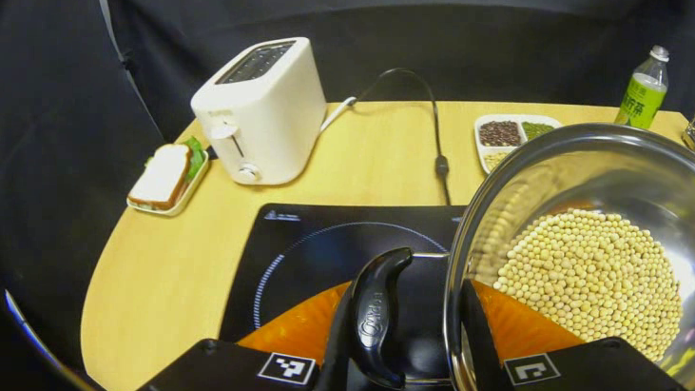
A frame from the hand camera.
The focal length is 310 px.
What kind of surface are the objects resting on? A light wood-coloured tabletop
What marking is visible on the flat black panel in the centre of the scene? The black panel is marked with a thin circular outline that has a band of short tick marks along its left side.
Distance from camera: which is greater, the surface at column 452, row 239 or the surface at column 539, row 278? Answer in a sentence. The surface at column 452, row 239 is further away.
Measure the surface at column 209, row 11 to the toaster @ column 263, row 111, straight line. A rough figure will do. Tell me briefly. 41 centimetres
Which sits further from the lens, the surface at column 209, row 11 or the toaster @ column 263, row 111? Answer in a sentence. My answer is the surface at column 209, row 11.
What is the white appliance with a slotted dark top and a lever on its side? A toaster
